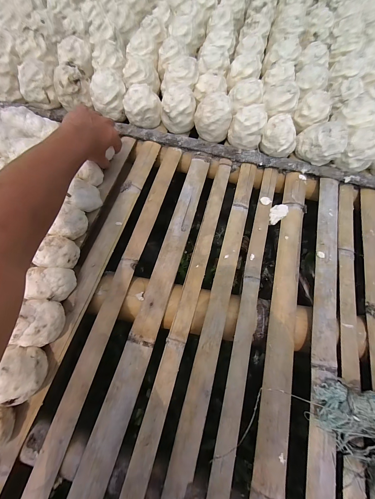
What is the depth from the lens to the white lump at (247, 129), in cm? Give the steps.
Opposite edges: (252, 104), (252, 150)
True size across the view ≈ 10.5 cm
Apparent size = 150 − 104 = 46 px
Focal length ≈ 220 px
Distance = focal length × true size / apparent size = 220 × 10.5 / 46 = 50.2 cm
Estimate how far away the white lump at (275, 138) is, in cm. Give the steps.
Opposite edges: (279, 113), (279, 157)
True size across the view ≈ 9.9 cm
Apparent size = 157 − 113 = 44 px
Distance = focal length × true size / apparent size = 220 × 9.9 / 44 = 49.5 cm
